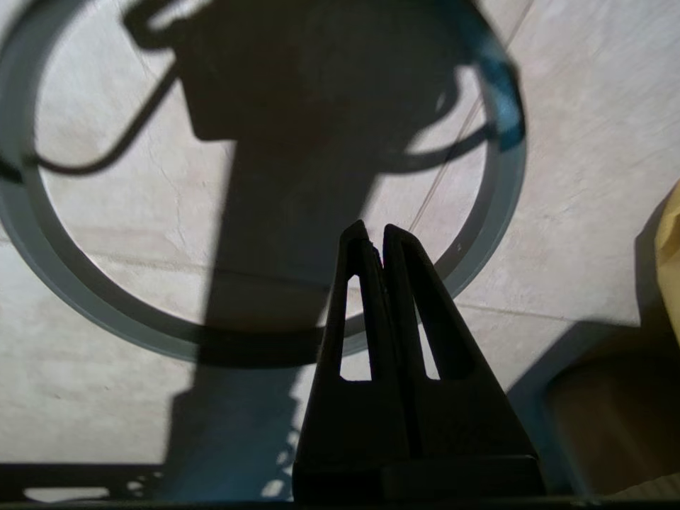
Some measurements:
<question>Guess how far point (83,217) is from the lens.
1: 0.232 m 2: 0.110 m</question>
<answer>1</answer>
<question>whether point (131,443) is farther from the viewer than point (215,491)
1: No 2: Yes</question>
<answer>1</answer>
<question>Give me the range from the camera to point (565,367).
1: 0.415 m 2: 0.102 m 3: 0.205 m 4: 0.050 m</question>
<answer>1</answer>
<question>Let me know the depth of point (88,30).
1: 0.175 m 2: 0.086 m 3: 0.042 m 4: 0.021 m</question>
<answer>1</answer>
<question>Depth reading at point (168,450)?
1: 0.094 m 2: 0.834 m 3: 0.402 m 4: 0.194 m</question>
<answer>3</answer>
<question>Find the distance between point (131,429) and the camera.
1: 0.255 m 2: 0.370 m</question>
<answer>2</answer>
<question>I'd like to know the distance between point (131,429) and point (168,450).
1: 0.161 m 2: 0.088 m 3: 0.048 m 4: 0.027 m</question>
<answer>3</answer>
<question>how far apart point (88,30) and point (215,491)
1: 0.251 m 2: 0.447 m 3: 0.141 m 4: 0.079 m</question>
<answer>2</answer>
